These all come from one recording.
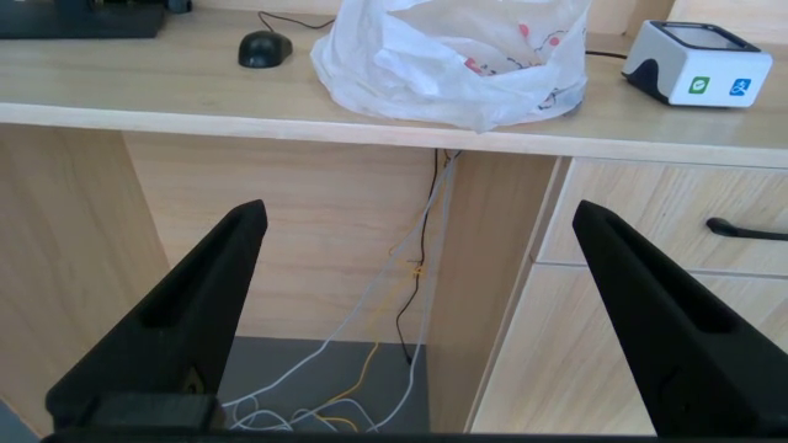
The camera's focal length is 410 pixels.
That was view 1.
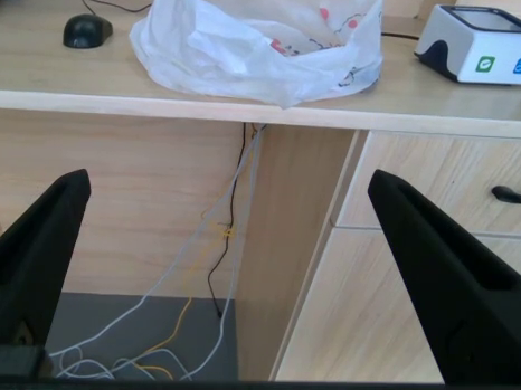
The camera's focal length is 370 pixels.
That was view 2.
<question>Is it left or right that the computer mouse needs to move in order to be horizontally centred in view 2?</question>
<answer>right</answer>
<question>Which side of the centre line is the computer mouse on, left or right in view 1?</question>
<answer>left</answer>
